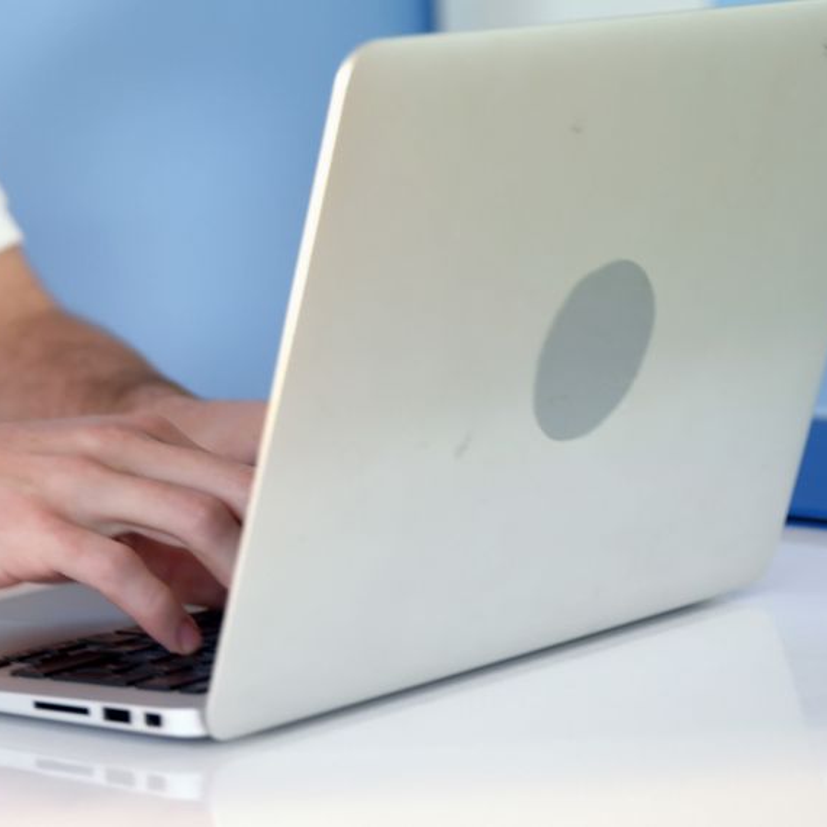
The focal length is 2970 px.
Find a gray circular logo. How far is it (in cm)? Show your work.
Location: (594, 350)
Opposite edges: (553, 437), (633, 261)
Span in the image = sqrt((633 - 553)^2 + (437 - 261)^2) = 193 px
Actual span ≈ 6.7 cm
Distance = focal length * actual span / span in the image = 2970 * 6.7 / 193 = 103.1 cm
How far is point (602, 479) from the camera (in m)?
1.07
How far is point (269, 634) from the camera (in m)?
0.96
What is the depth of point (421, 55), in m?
0.92
